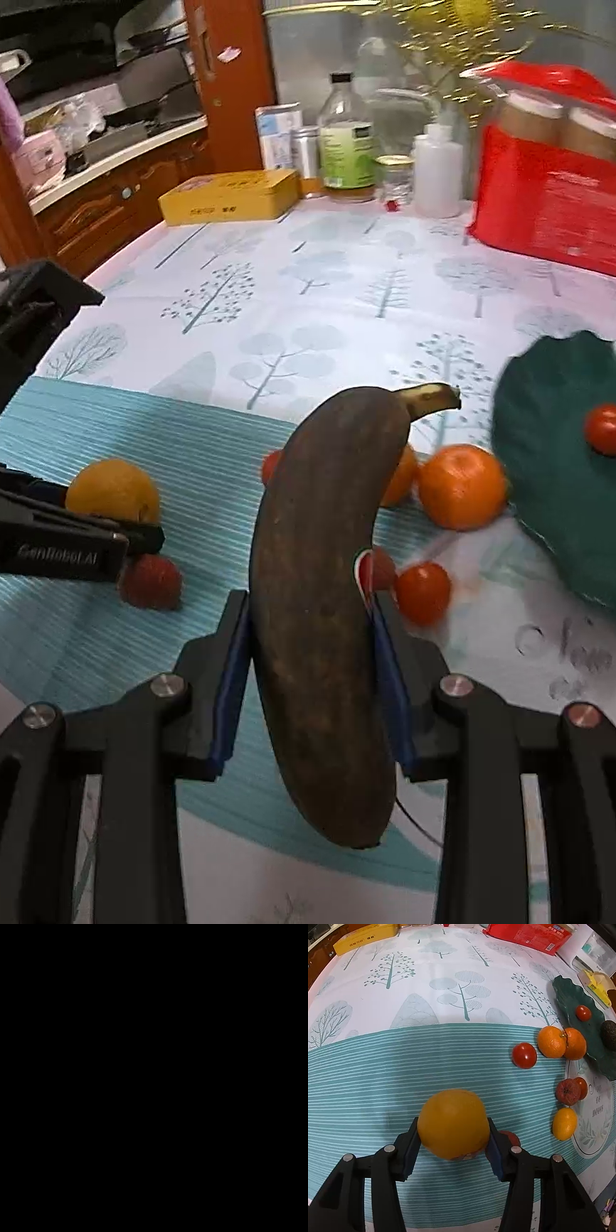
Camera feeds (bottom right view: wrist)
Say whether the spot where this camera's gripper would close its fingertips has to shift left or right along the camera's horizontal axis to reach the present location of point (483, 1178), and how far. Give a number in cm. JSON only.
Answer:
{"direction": "right", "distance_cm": 3.3}

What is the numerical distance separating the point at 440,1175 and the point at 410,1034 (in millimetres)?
146

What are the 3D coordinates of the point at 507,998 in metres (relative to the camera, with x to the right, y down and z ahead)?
(0.067, -0.114, 0.180)

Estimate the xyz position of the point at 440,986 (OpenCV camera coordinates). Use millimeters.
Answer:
(-27, -123, 167)

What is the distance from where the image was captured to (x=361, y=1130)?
112 mm

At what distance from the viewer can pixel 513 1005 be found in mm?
178

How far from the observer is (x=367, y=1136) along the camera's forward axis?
0.112 metres

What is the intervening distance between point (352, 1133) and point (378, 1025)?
0.403 ft

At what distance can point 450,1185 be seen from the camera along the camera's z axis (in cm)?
11.3

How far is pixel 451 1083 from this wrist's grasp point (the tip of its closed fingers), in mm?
37

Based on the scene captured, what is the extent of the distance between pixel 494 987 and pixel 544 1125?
0.197 m

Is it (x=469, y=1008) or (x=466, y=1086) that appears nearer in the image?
(x=466, y=1086)

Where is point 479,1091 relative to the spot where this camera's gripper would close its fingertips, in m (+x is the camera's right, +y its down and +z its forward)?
(0.027, -0.028, 0.012)

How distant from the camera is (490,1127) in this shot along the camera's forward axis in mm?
103

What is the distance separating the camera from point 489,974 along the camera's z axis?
191 mm

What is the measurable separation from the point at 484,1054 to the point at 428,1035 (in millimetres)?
62

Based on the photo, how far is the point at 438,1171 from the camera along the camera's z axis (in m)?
0.115

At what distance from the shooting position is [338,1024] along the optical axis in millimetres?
133

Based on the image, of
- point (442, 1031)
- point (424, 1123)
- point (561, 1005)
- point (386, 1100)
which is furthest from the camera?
point (561, 1005)

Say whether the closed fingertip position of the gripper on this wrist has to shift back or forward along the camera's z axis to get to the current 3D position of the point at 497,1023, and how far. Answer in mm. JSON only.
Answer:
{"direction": "forward", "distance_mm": 36}

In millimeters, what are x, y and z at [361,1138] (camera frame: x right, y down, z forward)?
(-99, 59, 110)

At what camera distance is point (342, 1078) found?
0.120 meters

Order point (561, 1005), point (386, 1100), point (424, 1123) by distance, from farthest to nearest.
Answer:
point (561, 1005) > point (386, 1100) > point (424, 1123)

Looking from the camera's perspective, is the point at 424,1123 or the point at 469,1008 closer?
the point at 424,1123

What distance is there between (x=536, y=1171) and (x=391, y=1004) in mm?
213

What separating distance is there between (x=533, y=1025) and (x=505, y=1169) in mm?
180
